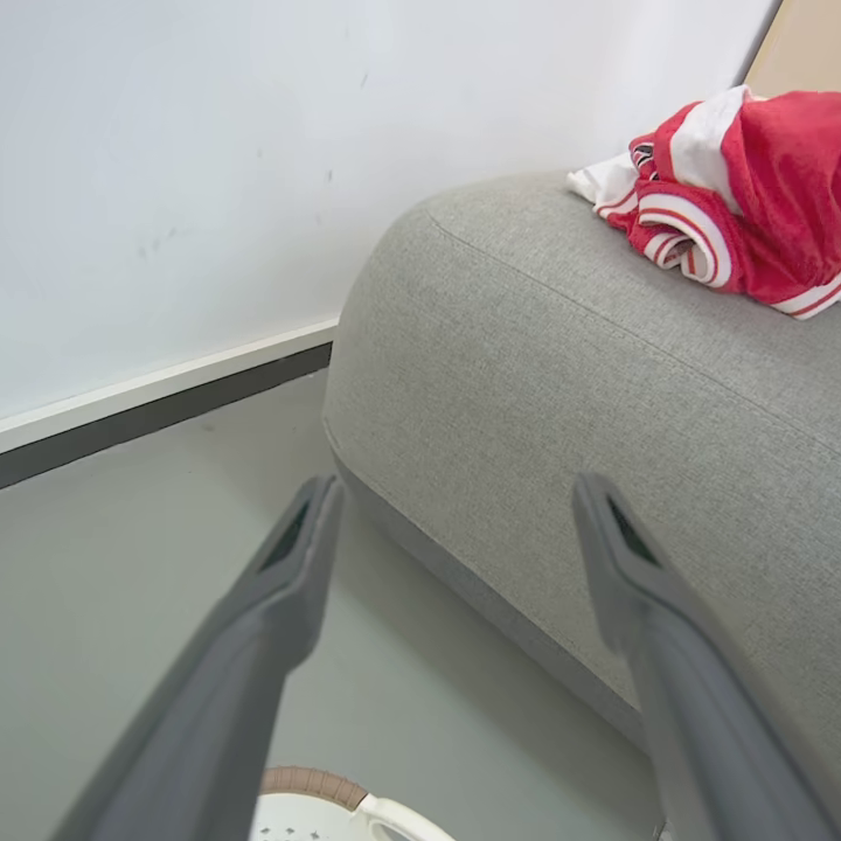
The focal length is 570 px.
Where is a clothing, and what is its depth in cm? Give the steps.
Position in the image: (737, 194)
Edges: (723, 290), (737, 88)
Apparent size = √((737 − 723)² + (290 − 88)²) = 202 px
Real size ≈ 11.6 cm
Depth = focal length × real size ÷ apparent size = 570 × 11.6 ÷ 202 = 32.7 cm
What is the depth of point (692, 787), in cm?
6.0
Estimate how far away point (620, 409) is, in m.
0.334
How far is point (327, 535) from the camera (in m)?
0.095
